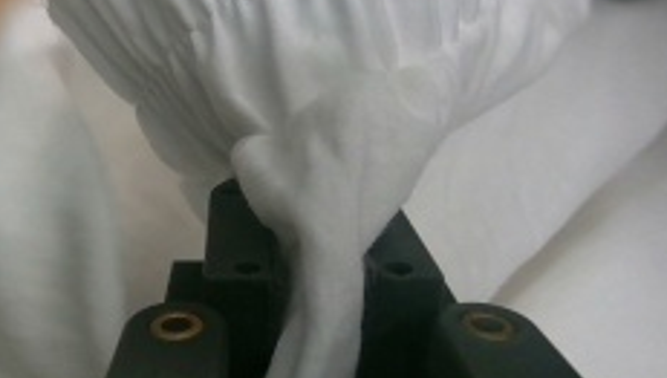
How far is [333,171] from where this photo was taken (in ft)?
0.29

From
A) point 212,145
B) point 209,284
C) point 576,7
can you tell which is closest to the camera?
point 209,284

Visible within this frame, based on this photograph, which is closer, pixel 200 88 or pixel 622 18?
pixel 200 88

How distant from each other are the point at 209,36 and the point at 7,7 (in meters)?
0.17

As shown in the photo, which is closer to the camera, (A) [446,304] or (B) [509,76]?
(A) [446,304]

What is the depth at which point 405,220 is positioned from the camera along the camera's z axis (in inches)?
3.77

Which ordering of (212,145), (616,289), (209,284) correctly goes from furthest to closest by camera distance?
(616,289)
(212,145)
(209,284)

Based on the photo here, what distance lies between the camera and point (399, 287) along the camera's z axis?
0.08 meters

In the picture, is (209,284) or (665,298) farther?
(665,298)

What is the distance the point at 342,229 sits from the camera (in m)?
0.08

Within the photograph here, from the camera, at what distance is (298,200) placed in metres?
0.09

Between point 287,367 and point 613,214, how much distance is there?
16.4 centimetres

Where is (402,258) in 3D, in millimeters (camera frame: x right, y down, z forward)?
(9, 9, 85)

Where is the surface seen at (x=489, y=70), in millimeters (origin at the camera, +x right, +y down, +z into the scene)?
(26, -20, 114)

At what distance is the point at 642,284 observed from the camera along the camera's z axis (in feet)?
0.66

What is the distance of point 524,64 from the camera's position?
0.404 ft

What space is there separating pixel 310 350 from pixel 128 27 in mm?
56

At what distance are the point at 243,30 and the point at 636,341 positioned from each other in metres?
0.15

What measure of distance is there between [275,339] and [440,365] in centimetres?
2.2

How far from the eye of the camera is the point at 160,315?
73 mm

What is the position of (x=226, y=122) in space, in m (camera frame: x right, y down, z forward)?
(-0.017, -0.010, 0.097)

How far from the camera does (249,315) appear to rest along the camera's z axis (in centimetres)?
7.9
